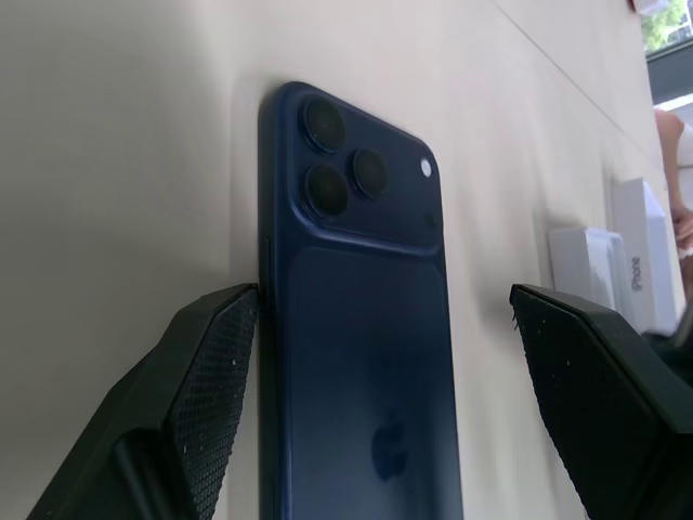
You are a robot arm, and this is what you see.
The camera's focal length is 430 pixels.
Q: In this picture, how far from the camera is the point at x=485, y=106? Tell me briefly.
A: The camera is 20.3 cm from the point at x=485, y=106.
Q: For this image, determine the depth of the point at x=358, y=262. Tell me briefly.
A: I'd estimate 12.1 cm.
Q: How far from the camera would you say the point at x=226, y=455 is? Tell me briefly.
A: 8.0 cm.
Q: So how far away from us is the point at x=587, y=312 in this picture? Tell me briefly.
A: 7.6 cm.
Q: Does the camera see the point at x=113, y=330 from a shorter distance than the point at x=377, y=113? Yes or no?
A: Yes.
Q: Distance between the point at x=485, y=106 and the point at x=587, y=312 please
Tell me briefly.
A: Best guess: 15.5 cm.
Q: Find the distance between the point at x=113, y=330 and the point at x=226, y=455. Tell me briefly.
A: It comes to 3.1 cm.
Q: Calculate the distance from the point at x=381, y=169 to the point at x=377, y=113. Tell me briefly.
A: It comes to 2.3 cm.
